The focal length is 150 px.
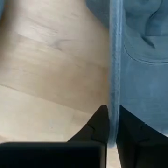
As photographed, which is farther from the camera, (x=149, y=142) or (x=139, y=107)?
(x=139, y=107)

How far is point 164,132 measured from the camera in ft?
0.482

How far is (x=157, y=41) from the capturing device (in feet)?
0.434

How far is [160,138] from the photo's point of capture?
0.057 m

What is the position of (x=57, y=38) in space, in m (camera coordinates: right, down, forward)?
(-0.023, -0.040, 0.135)

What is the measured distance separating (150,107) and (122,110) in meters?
0.066

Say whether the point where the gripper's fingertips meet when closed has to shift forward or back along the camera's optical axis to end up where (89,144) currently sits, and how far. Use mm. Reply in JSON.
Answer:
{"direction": "back", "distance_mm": 73}

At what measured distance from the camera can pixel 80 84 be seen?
0.142 m

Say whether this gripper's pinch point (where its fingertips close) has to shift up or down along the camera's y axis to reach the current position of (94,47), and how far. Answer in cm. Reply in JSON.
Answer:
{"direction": "up", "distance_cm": 5.2}

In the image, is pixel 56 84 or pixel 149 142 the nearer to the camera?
pixel 149 142

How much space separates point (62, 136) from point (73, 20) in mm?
110

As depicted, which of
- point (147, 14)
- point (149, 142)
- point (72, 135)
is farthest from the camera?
point (72, 135)

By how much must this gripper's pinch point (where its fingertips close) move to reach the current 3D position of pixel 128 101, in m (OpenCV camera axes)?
(0.024, -0.003, 0.031)

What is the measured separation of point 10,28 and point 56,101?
0.075 m

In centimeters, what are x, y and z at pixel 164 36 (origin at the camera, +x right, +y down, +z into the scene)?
(7.4, -4.4, 13.2)

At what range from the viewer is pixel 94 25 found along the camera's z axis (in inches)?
5.28

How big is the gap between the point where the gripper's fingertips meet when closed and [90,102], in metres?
0.038

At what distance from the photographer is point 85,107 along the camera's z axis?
0.145m

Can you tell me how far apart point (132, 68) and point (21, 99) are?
0.348ft

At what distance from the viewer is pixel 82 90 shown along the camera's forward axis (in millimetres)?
142

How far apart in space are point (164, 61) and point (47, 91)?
0.114m

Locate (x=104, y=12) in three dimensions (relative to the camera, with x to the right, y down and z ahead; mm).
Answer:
(17, -59, 123)

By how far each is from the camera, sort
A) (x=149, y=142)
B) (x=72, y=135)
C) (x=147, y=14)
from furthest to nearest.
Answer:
(x=72, y=135)
(x=147, y=14)
(x=149, y=142)

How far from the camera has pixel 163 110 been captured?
5.67 inches

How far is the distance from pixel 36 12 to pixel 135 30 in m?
0.087

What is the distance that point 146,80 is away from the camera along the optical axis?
13.9cm
